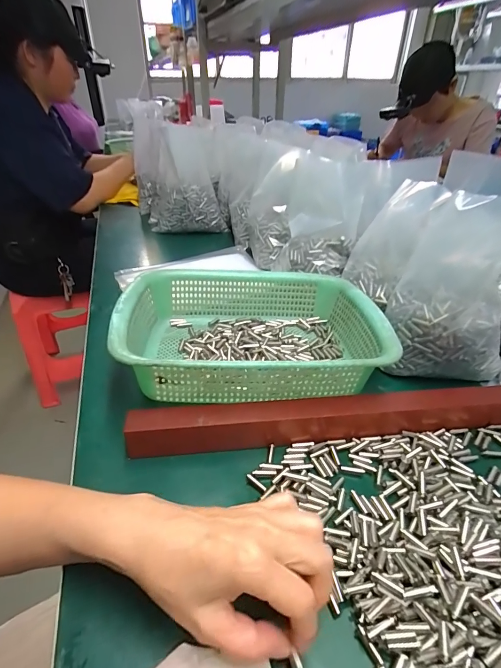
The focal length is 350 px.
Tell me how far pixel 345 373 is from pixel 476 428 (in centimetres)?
15.3

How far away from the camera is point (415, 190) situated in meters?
0.438

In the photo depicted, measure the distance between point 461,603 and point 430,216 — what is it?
35.4cm

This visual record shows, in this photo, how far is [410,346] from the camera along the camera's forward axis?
40.1 centimetres

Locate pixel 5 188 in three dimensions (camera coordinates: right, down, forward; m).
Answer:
(-0.673, -0.400, 0.969)

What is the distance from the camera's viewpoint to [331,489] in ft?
0.996

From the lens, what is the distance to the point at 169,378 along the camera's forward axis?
337 mm

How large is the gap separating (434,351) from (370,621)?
0.269m

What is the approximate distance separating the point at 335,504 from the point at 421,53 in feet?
4.437

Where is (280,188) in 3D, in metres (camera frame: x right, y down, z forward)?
(0.056, -0.271, 0.655)

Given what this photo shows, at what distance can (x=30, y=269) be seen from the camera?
3.593 ft

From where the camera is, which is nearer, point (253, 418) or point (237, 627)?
point (237, 627)

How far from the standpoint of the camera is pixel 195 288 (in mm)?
503

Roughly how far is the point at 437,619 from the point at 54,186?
1165 mm

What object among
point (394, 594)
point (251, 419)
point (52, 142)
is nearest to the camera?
point (394, 594)

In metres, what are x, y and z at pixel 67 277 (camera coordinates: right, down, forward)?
(-0.589, -0.181, 1.136)

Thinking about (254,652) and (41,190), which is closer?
(254,652)

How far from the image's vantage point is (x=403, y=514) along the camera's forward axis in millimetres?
287

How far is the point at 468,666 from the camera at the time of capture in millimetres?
205

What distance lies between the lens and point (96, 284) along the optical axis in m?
0.617

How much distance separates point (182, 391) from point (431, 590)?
247 millimetres

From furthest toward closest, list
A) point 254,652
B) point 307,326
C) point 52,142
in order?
point 52,142 > point 307,326 > point 254,652

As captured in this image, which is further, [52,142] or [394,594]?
[52,142]
